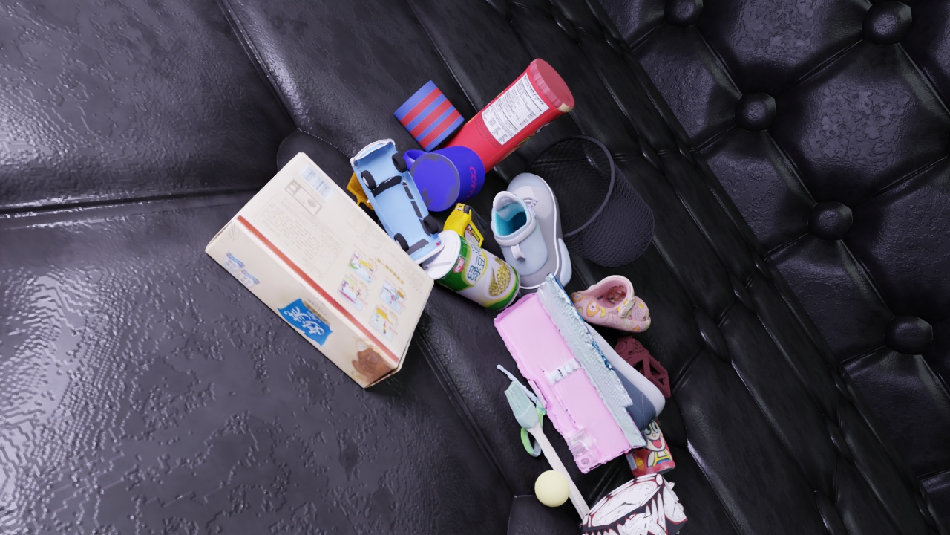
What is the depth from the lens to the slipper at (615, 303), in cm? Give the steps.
Edges: (573, 303), (646, 304)
Real span across the line of sight ≈ 12.2 cm
Span in pixels = √((646 - 573)² + (304 - 303)²) = 73 px
Focal length ≈ 680 px
Depth = focal length · real span / span in pixels = 680 · 12.2 / 73 = 113.6 cm
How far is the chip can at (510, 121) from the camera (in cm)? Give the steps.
Edges: (450, 147), (543, 59)
Real span across the line of sight ≈ 18.9 cm
Span in pixels = √((543 - 450)² + (147 - 59)²) = 128 px
Depth = focal length · real span / span in pixels = 680 · 18.9 / 128 = 100.4 cm
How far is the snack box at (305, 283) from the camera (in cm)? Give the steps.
Edges: (240, 209), (402, 365)
Real span across the line of sight ≈ 23.0 cm
Span in pixels = √((402 - 240)² + (365 - 209)²) = 225 px
Depth = focal length · real span / span in pixels = 680 · 23.0 / 225 = 69.5 cm
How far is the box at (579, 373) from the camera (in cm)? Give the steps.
Edges: (523, 296), (618, 457)
Real span across the line of sight ≈ 23.0 cm
Span in pixels = √((618 - 523)² + (457 - 296)²) = 187 px
Depth = focal length · real span / span in pixels = 680 · 23.0 / 187 = 83.6 cm
